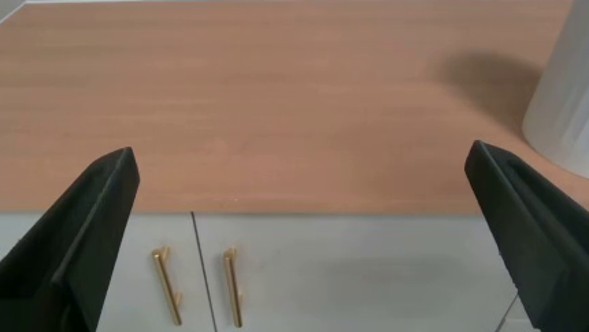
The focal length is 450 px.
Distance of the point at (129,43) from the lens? Around 0.759 metres.
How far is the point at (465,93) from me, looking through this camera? 0.627 metres, roughly.
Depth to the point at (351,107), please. Its depth is about 0.593 metres.
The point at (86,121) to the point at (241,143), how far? About 0.208 metres.
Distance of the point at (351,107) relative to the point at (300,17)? 0.344 metres or so.
